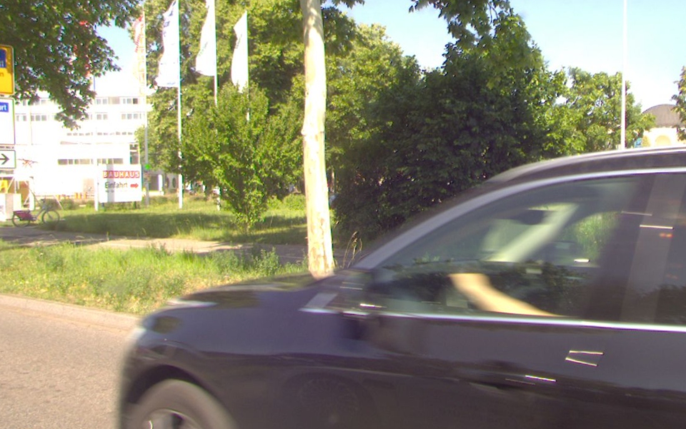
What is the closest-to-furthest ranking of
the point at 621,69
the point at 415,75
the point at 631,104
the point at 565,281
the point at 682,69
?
1. the point at 565,281
2. the point at 415,75
3. the point at 682,69
4. the point at 621,69
5. the point at 631,104

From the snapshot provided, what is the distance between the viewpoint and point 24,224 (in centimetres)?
2818

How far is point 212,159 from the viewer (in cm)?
2106

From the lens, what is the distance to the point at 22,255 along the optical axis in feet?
47.6

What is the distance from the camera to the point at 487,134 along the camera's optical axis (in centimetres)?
1455

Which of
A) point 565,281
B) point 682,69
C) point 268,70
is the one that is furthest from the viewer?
point 268,70

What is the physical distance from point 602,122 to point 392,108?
25002 mm

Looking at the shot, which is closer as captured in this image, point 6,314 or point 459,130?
point 6,314

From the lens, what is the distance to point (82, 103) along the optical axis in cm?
2011

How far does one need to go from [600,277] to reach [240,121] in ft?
61.4

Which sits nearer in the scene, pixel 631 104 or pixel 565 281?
pixel 565 281

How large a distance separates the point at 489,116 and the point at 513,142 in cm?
103

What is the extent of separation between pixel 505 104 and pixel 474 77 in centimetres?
128

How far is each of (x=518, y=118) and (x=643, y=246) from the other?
44.1ft

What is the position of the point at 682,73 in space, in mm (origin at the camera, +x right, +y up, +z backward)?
(10957, 4366, -18412)

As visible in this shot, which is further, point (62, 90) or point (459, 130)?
point (62, 90)

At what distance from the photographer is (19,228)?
26.0 metres

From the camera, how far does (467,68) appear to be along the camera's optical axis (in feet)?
48.8

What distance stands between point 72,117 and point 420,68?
1044cm

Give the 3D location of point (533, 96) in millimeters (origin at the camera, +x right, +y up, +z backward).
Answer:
(4765, 2828, -14753)

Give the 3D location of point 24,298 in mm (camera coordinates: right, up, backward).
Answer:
(-4455, -1135, -9434)

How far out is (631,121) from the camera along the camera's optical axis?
3329 centimetres

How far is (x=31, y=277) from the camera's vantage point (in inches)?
419
